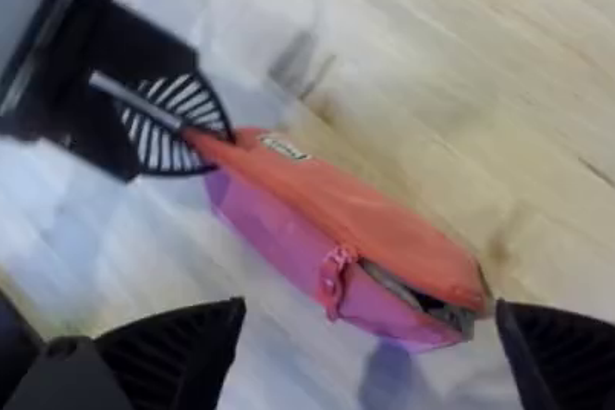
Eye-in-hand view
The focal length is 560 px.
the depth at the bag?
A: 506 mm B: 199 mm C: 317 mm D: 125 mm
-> C
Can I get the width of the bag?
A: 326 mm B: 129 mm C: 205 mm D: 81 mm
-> D
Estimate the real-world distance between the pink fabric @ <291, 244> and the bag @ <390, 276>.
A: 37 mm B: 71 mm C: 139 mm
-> B
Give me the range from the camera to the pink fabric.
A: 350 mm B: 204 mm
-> A
